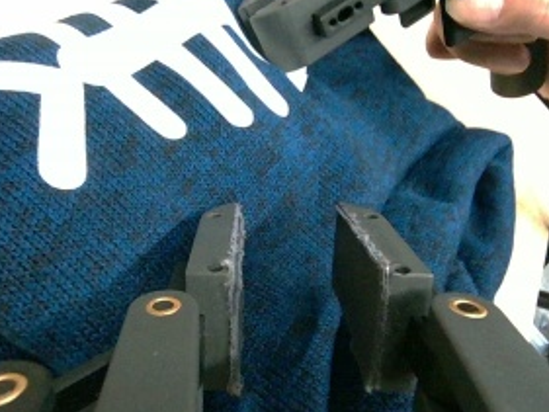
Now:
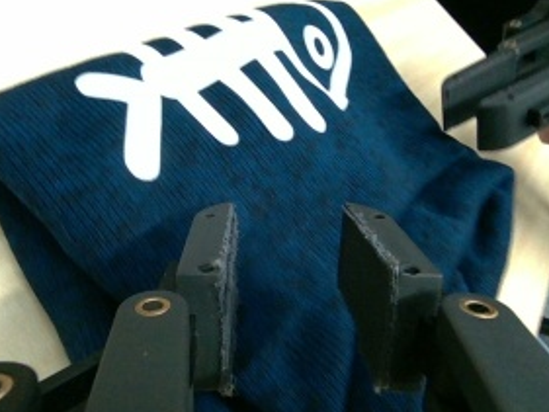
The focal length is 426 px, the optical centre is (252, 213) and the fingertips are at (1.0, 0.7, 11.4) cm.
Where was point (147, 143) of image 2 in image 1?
[68, 144]
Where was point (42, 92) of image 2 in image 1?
out of view
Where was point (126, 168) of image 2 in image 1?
[39, 179]
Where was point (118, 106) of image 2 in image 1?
[26, 99]
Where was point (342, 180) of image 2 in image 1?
[312, 173]
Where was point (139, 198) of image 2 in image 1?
[61, 216]
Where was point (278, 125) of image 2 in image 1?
[234, 111]
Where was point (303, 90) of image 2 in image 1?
[259, 68]
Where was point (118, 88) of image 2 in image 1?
[26, 77]
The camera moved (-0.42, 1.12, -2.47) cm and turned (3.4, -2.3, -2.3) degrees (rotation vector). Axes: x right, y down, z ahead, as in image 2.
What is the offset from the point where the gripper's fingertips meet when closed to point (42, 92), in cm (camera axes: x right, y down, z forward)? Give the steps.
Same point in image 1: out of view, so can't triangulate
Estimated depth ≈ 10.9 cm
Right of the camera = (x − centre x) × depth ÷ focal length = (42 − 252) × 10.9 ÷ 426 = -5.4 cm
Down from the camera = (y − centre y) × depth ÷ focal length = (92 − 213) × 10.9 ÷ 426 = -3.1 cm
From the fingertips = (right, down, depth) − fingertips = (-5.4, -3.1, 10.9) − (1.0, 0.7, 11.4) = (-6.4, -3.8, -0.5) cm
Would closing now pinch that exact spot? no
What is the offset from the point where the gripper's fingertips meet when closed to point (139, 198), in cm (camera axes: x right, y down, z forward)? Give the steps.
Same point in image 1: (61, 216)
Lens distortion: small
Without the rotation = (61, 216) rotated by (-3.4, 2.3, 2.3) degrees = (80, 234)
Shift in x = 80 − 139 = -59 px
Pixels from centre = 80 − 252 = -172 px
Depth = (focal length × move right − pixels from centre × move ahead) ÷ shift = (426 × (-0.42) − (-172) × (-2.47)) ÷ (-59) = (-178.92 − 424.84) ÷ (-59) = -603.76 ÷ (-59) = 10.2 cm
Right of the camera = (x − centre x) × depth ÷ focal length = (139 − 252) × 10.2 ÷ 426 = -2.7 cm
Down from the camera = (y − centre y) × depth ÷ focal length = (198 − 213) × 10.2 ÷ 426 = -0.4 cm
From the fingertips = (right, down, depth) − fingertips = (-2.7, -0.4, 10.2) − (1.0, 0.7, 11.4) = (-3.7, -1.1, -1.2) cm
Would closing now pinch that exact spot? maybe
